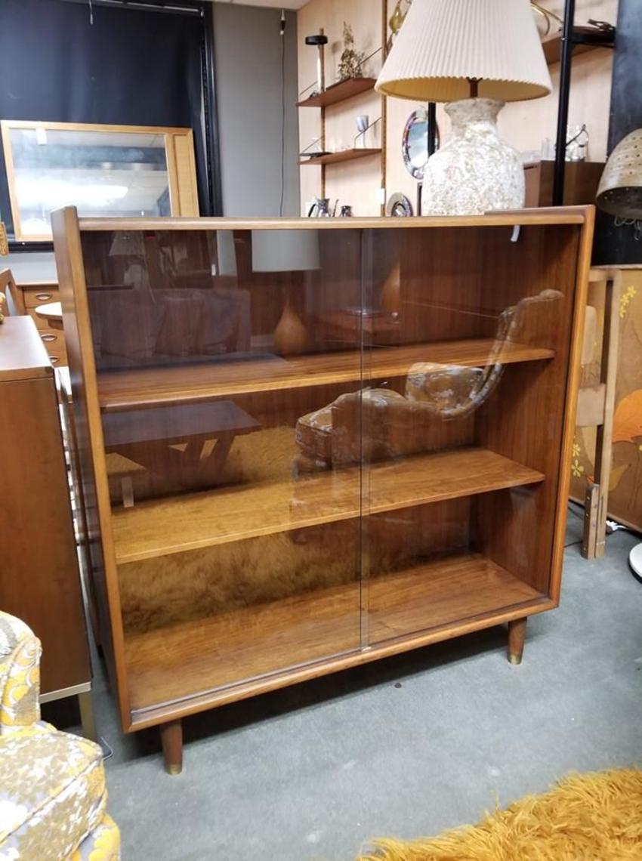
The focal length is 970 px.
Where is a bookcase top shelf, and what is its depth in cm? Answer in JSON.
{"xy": [344, 222], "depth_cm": 207.5}
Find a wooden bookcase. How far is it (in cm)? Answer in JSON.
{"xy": [316, 439], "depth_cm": 243.4}
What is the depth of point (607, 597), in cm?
285.9
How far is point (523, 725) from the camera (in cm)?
232.0
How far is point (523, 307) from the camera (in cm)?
240.6
